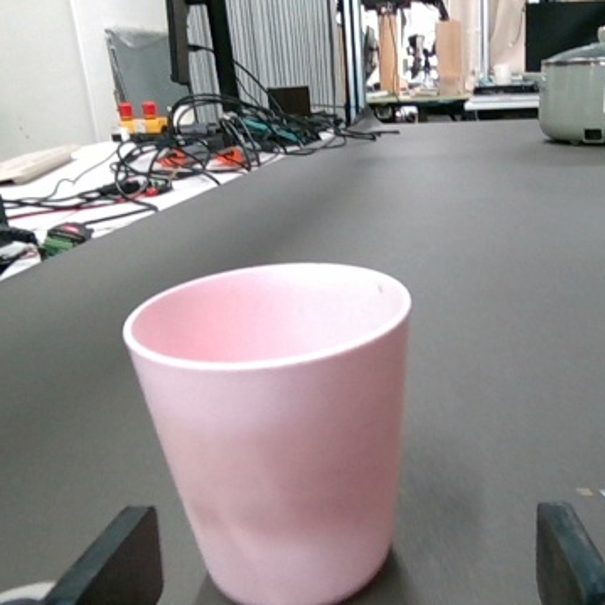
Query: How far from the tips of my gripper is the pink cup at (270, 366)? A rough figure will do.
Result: The gap is 0.06 m.
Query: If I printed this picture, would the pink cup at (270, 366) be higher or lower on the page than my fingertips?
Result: The pink cup at (270, 366) is higher in the picture.
